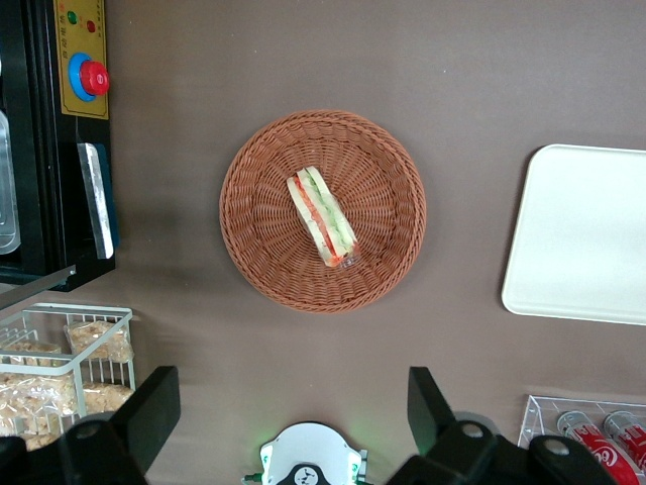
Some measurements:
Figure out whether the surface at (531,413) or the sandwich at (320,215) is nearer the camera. the sandwich at (320,215)
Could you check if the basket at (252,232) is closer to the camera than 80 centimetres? yes
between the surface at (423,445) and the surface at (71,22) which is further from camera the surface at (71,22)
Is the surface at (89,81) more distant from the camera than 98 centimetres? no
